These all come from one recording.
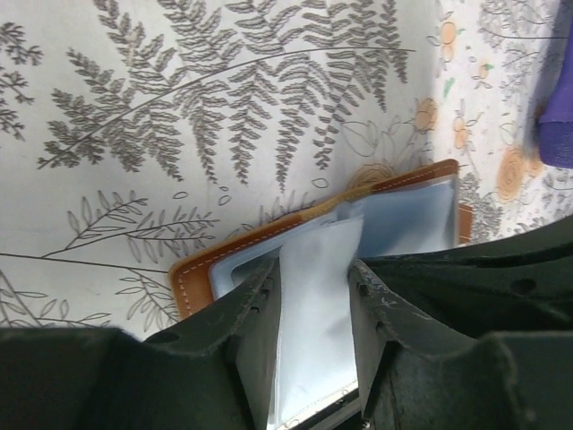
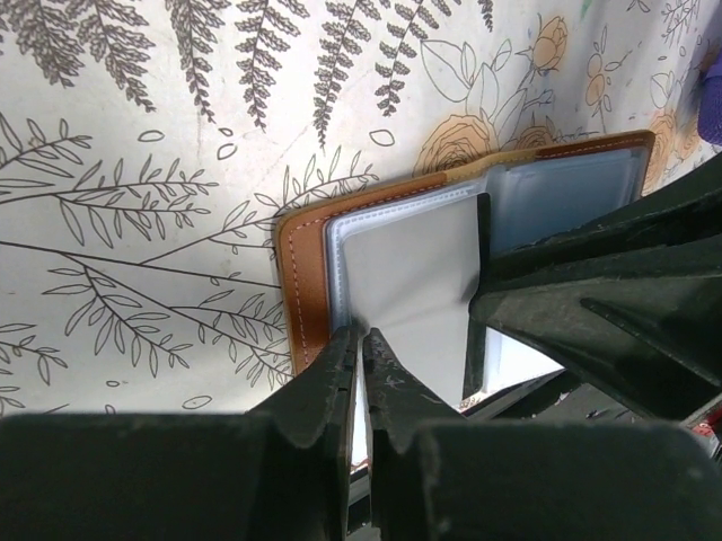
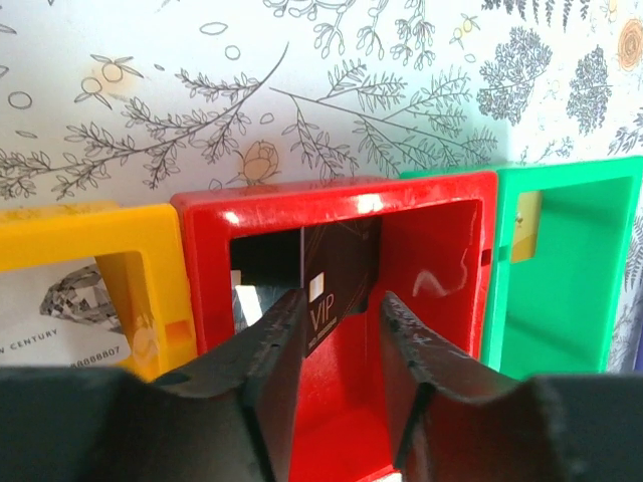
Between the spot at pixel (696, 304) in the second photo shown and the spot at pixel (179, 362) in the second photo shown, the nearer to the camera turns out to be the spot at pixel (179, 362) in the second photo shown.
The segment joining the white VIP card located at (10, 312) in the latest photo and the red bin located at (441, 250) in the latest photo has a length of 0.163 metres.
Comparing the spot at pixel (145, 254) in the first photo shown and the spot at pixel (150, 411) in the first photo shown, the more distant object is the spot at pixel (145, 254) in the first photo shown.
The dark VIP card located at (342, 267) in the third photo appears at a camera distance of 0.192 metres.
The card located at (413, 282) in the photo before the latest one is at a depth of 0.153 metres.
